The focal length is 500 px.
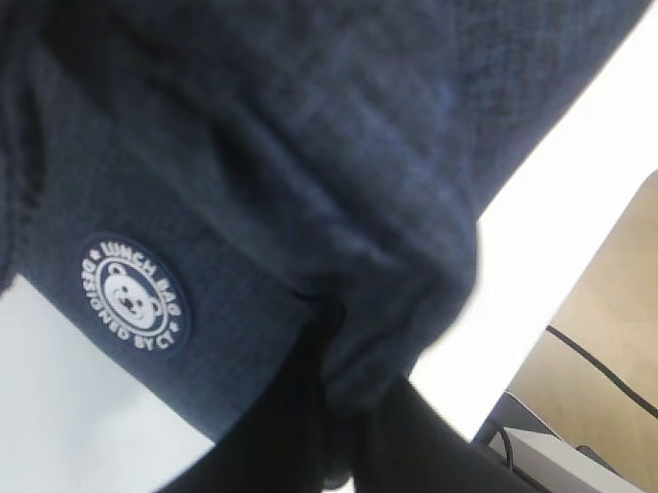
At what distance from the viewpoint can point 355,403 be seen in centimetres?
8.5

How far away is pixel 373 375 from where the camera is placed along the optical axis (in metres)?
0.09

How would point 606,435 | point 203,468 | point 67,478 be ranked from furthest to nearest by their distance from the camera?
1. point 606,435
2. point 67,478
3. point 203,468

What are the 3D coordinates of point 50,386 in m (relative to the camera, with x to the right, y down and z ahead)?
(-0.104, 0.059, 0.191)

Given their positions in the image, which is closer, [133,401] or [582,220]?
[133,401]

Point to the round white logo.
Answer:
(132, 294)

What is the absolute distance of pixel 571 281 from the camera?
24.0cm

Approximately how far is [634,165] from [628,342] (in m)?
0.94

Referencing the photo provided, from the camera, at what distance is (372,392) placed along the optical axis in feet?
0.28

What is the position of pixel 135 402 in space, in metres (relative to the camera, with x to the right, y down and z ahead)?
(-0.074, 0.066, 0.195)

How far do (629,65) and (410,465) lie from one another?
0.28 meters

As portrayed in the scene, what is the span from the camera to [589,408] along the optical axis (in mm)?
1049

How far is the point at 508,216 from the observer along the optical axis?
0.793ft

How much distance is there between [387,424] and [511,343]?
0.17 metres

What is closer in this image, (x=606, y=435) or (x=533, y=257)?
(x=533, y=257)

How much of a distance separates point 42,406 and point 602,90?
0.30m

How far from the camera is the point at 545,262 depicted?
0.24 metres

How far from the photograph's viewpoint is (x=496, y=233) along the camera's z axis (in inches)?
9.38
